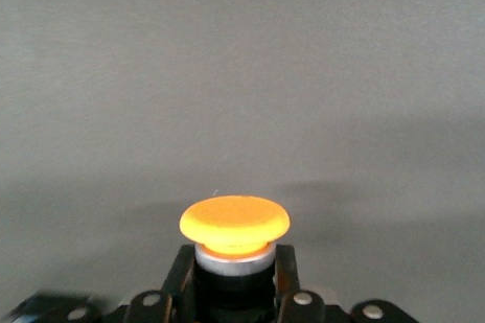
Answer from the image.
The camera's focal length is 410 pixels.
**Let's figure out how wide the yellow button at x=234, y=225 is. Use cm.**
~4.0 cm

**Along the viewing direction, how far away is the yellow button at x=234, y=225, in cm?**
~14.7 cm

